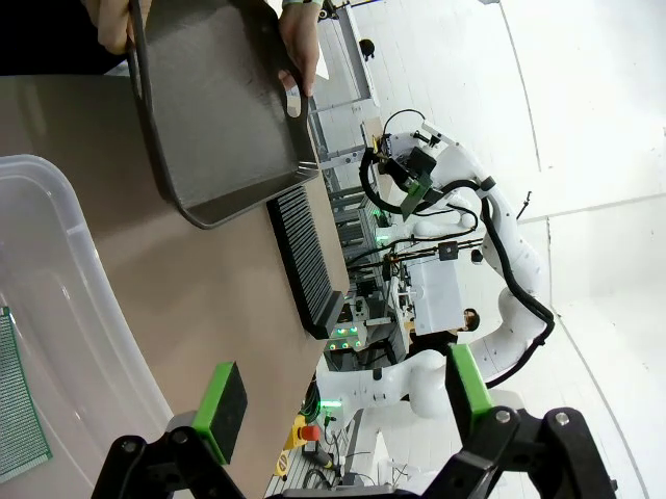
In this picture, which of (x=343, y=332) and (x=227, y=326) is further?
(x=343, y=332)

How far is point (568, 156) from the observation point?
370.3 centimetres

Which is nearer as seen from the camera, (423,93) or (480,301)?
(423,93)

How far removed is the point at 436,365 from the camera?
99.4 cm

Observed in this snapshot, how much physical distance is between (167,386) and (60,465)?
0.526ft

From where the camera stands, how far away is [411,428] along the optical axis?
335.8 centimetres

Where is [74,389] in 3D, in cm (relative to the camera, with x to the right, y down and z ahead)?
(-20.8, 10.8, 24.0)

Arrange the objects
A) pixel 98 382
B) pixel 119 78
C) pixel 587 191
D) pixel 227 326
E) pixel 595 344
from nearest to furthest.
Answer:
pixel 98 382 → pixel 119 78 → pixel 227 326 → pixel 595 344 → pixel 587 191

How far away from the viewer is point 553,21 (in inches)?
124.96

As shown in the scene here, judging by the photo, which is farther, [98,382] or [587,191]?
[587,191]

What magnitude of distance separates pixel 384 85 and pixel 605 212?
310.5 cm

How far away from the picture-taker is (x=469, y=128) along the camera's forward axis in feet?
12.651

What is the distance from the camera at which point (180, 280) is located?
0.422 metres

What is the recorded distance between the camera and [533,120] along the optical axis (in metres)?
3.662

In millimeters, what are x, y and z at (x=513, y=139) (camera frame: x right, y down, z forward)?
(2034, -1301, 3794)

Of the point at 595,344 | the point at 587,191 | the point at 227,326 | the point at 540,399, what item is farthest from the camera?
the point at 587,191

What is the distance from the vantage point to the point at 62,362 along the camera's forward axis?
0.232 metres

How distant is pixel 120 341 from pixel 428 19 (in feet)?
14.367

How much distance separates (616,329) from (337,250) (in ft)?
13.834

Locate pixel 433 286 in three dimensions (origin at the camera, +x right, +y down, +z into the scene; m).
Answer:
(0.731, 0.228, 2.681)

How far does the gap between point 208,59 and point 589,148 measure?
463.7 cm

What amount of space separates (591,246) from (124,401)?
507.4cm

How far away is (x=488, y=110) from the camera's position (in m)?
3.740
